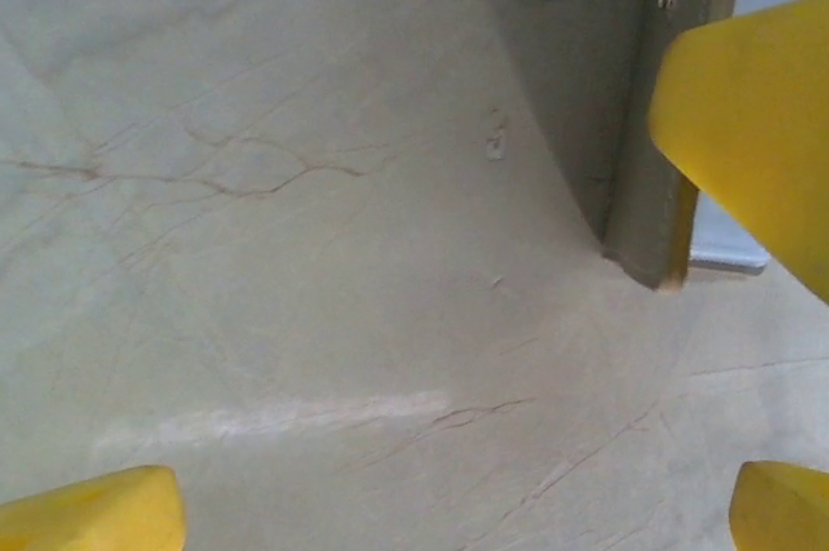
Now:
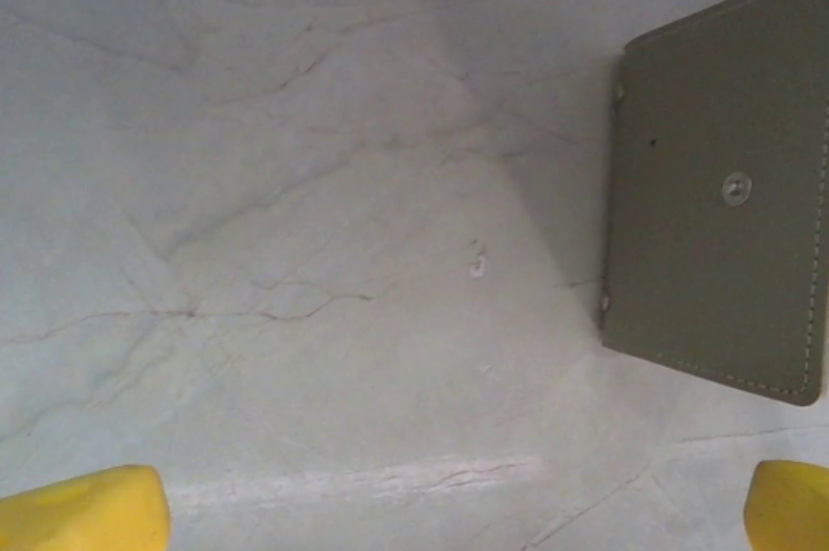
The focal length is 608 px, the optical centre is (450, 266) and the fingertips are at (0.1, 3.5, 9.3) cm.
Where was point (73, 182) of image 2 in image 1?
out of view
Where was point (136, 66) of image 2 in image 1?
out of view
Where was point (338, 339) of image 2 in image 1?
[313, 228]
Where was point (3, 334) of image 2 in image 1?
out of view
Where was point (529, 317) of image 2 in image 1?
[549, 219]
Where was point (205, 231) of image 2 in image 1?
[115, 43]
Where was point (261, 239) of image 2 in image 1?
[204, 67]
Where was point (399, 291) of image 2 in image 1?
[398, 168]
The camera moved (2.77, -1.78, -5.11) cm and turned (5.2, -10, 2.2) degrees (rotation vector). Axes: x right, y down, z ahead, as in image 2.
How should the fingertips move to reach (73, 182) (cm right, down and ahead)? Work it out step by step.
Same point in image 1: out of view, so can't triangulate
Estimated depth ≈ 15.7 cm
Right of the camera ≈ -9.9 cm
Down from the camera ≈ -2.2 cm
Offset = (right, down, depth) - fingertips = (-9.9, -2.2, 15.7) - (0.1, 3.5, 9.3) = (-10.0, -5.7, 6.4) cm
Is that point where the fingertips would close? no
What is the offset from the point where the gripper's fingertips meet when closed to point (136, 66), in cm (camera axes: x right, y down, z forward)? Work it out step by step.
Same point in image 1: out of view, so can't triangulate
Estimated depth ≈ 16.1 cm
Right of the camera = (x - centre x) × depth / focal length = (136 - 450) × 16.1 / 608 = -8.3 cm
Down from the camera = (y - centre y) × depth / focal length = (66 - 266) × 16.1 / 608 = -5.3 cm
Offset = (right, down, depth) - fingertips = (-8.3, -5.3, 16.1) - (0.1, 3.5, 9.3) = (-8.4, -8.8, 6.8) cm
Is that point where the fingertips would close? no
